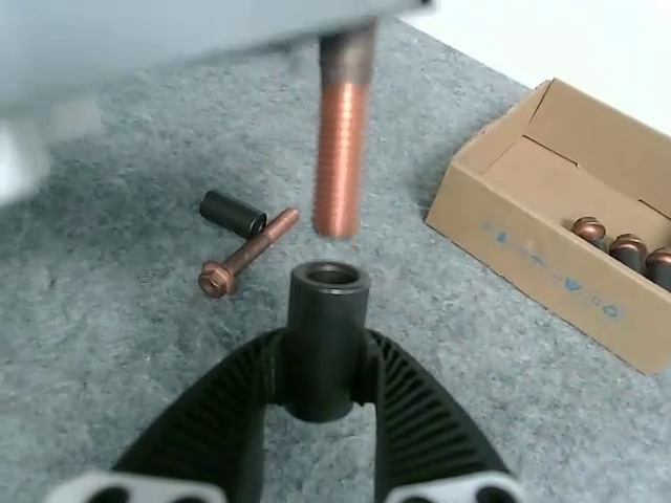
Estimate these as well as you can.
hey which is further back, the loose sleeve at pixel x=233, y=213 or the spot at pixel x=403, y=102 -> The spot at pixel x=403, y=102.
hey which is further back, the spot at pixel x=524, y=58 or the box at pixel x=524, y=263 -> The spot at pixel x=524, y=58.
hey which is further back, the spot at pixel x=580, y=175 or the black sleeve at pixel x=327, y=330 -> The spot at pixel x=580, y=175.
hey which is further back, the spot at pixel x=482, y=292 or the spot at pixel x=458, y=398 -> The spot at pixel x=482, y=292.
hey which is further back, the spot at pixel x=545, y=292 or the spot at pixel x=295, y=408 -> The spot at pixel x=545, y=292.
Could you tell me how far apart the black sleeve at pixel x=327, y=330 and the loose sleeve at pixel x=233, y=213 really are? -> 6.6 inches.
Could you work out the distance between the box at pixel x=524, y=263 and the spot at pixel x=403, y=102? -> 7.3 inches.
